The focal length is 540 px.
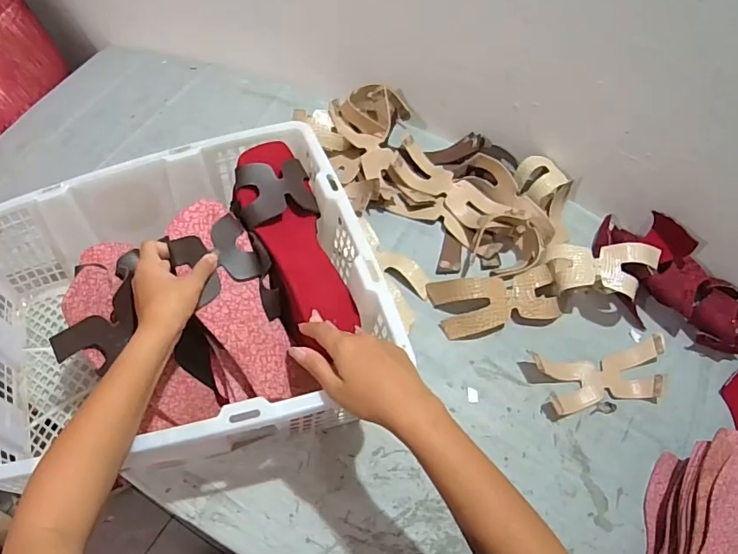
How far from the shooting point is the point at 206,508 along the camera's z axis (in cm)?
51.9

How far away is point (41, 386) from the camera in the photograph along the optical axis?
0.570 m

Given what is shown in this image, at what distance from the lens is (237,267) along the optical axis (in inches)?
21.10

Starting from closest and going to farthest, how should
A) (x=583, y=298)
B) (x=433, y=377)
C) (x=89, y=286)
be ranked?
(x=89, y=286), (x=433, y=377), (x=583, y=298)

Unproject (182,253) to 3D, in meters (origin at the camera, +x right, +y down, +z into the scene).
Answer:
(-0.181, -0.025, 0.505)

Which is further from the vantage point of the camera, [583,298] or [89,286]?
[583,298]

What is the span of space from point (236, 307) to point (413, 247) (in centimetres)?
30.1

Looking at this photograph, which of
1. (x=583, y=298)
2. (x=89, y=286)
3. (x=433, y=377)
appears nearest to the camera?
(x=89, y=286)

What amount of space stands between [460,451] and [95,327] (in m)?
0.353

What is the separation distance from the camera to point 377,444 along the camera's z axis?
58.6 cm

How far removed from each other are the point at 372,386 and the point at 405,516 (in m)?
0.223

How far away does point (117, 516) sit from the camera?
116.1 cm

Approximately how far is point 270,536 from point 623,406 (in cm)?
47.8

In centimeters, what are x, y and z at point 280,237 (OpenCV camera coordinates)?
(-9.1, -4.2, 55.7)

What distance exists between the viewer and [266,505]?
533 mm

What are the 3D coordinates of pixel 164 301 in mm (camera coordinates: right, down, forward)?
(-178, 19, 442)

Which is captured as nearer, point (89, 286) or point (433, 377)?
point (89, 286)

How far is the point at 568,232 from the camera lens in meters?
0.803

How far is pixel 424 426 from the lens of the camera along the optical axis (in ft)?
1.285

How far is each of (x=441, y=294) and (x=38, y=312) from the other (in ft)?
1.789

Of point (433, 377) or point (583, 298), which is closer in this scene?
point (433, 377)

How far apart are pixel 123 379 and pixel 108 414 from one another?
32 mm

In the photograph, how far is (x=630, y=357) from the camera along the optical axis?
673 mm
